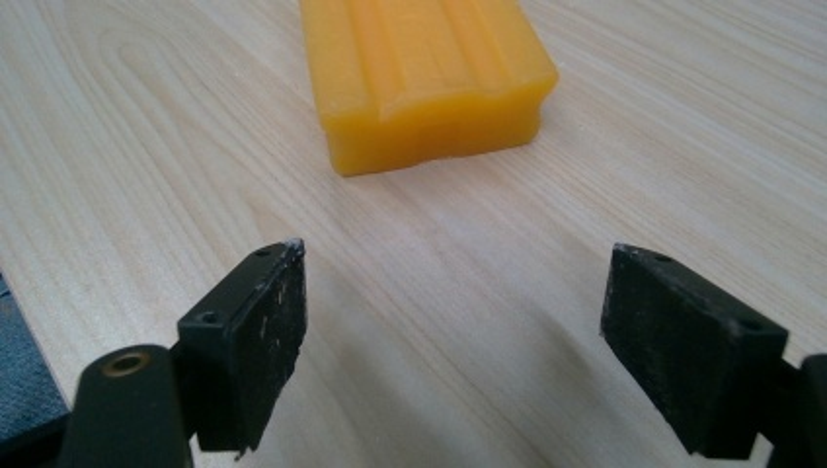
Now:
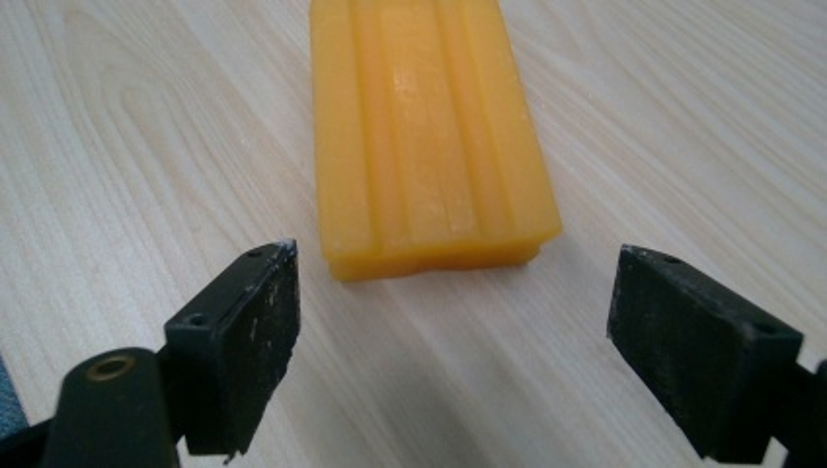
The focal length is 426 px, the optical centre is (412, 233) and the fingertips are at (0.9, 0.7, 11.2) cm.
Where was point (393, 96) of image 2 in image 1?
out of view
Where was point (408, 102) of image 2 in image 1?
out of view
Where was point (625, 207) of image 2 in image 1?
[622, 89]
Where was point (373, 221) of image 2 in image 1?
[366, 80]
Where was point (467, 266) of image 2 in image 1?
[469, 148]
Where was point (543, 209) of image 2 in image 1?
[532, 54]
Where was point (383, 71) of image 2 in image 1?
out of view
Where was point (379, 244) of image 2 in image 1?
[375, 106]
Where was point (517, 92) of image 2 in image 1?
out of view
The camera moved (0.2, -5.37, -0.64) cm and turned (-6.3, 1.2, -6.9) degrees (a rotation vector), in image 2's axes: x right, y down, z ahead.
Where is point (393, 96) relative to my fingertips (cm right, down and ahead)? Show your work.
Same point in image 1: out of view, so can't triangulate
Depth: about 14.0 cm
Right of the camera = (x - centre x) * depth / focal length = (393 - 412) * 14.0 / 426 = -0.6 cm
Down from the camera = (y - centre y) * depth / focal length = (96 - 233) * 14.0 / 426 = -4.5 cm
From the fingertips = (right, down, depth) - fingertips = (-0.6, -4.5, 14.0) - (0.9, 0.7, 11.2) = (-1.5, -5.2, 2.8) cm
Between the fingers? no
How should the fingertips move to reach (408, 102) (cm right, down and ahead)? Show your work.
Same point in image 1: out of view, so can't triangulate
Depth: about 13.9 cm
Right of the camera = (x - centre x) * depth / focal length = (408 - 412) * 13.9 / 426 = -0.1 cm
Down from the camera = (y - centre y) * depth / focal length = (102 - 233) * 13.9 / 426 = -4.3 cm
From the fingertips = (right, down, depth) - fingertips = (-0.1, -4.3, 13.9) - (0.9, 0.7, 11.2) = (-1.0, -5.0, 2.7) cm
Between the fingers? no
